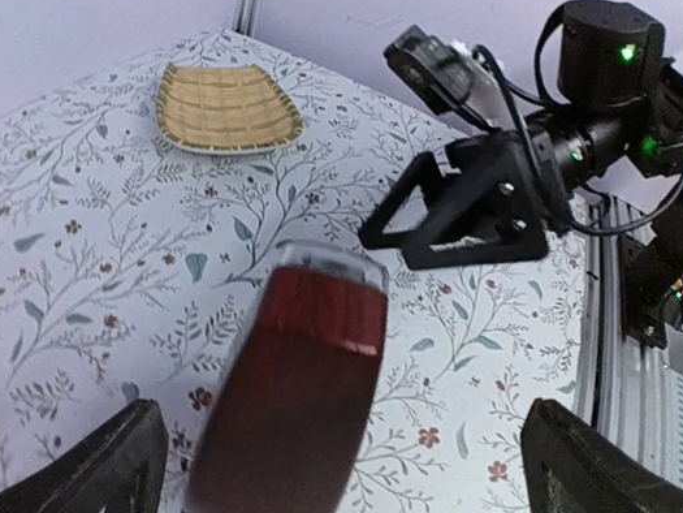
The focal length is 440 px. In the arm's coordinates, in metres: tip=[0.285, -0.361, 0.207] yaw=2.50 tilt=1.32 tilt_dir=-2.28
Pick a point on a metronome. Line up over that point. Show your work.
Metronome: pixel (295, 399)
Going straight down, the gripper lands at: (291, 497)
Error right in the image ≈ -0.008 m
Error up in the image ≈ 0.020 m
Image right, in the arm's axes = (cos(yaw), sin(yaw)) = (cos(2.50), sin(2.50)) = (-0.801, 0.598)
Image up, in the arm's axes = (-sin(yaw), cos(yaw)) = (-0.598, -0.801)
Move = error right × image right + error up × image up = -0.008 × (-0.801, 0.598) + 0.020 × (-0.598, -0.801) = (-0.006, -0.021) m
Target = tip + move = (0.285, -0.361) + (-0.006, -0.021) = (0.279, -0.382) m
Distance to move = √((-0.006)² + (-0.021)²) = 0.022 m
Lined up already (within 0.02 m)? 0.022 ≥ 0.02, so no
